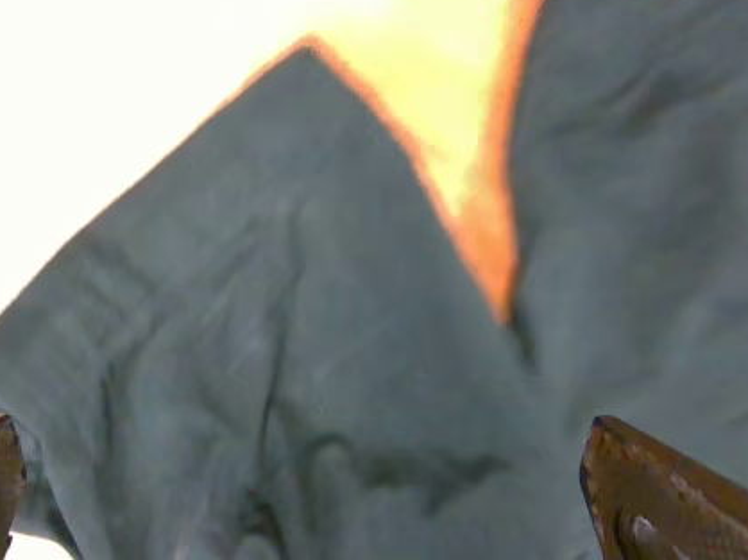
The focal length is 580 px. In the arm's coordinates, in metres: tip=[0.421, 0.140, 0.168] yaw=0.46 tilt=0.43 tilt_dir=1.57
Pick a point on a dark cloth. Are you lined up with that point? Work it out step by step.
Dark cloth: at (267, 387)
Spot straight below the gripper: (227, 281)
Error right in the picture ≈ 0.019 m
Error up in the picture ≈ -0.051 m
Picture right, in the arm's axes = (cos(yaw), sin(yaw)) = (cos(0.46), sin(0.46)) = (0.896, 0.444)
Picture up, in the arm's axes = (-sin(yaw), cos(yaw)) = (-0.444, 0.896)
Move = error right × picture right + error up × picture up = 0.019 × (0.896, 0.444) + (-0.051) × (-0.444, 0.896) = (0.040, -0.037) m
Goal = tip + move = (0.421, 0.140) + (0.040, -0.037) = (0.461, 0.103) m
Length of the move = √(0.040² + (-0.037)²) = 0.054 m
Lined up (within 0.02 m)? 0.054 ≥ 0.02, so no
